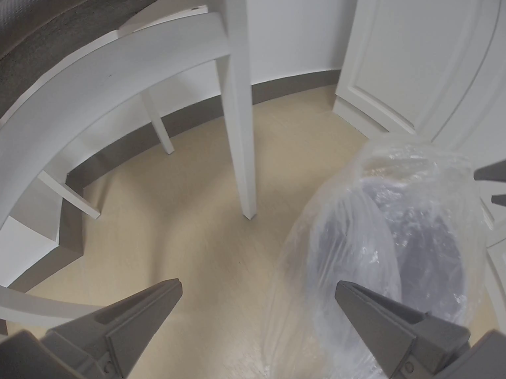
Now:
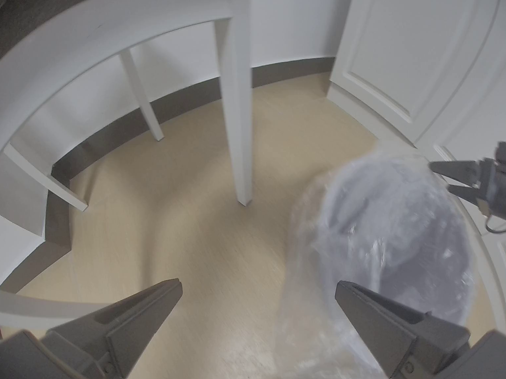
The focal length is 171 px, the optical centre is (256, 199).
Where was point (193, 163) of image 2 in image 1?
[202, 177]
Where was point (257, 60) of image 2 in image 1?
[263, 76]
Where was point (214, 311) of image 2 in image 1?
[217, 318]
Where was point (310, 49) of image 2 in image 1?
[316, 62]
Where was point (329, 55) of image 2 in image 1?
[335, 67]
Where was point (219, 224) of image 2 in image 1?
[225, 236]
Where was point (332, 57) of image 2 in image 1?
[338, 70]
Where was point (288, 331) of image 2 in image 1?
[287, 341]
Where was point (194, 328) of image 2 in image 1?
[198, 334]
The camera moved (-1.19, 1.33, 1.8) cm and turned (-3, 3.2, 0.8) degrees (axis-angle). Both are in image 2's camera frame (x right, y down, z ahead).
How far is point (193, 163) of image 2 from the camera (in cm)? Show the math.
Match in image 1: (202, 177)
Lens distortion: small
With the camera's turn undone = (202, 177) rotated by (3, -3.2, -0.8) degrees = (190, 168)
Disparity in y = 168 - 163 = 5 px, too small to triangulate
Estimated depth ~ 45.4 cm
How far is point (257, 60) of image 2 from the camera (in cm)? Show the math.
Match in image 1: (263, 76)
Lens distortion: too large to triangulate
Estimated depth ~ 58.0 cm
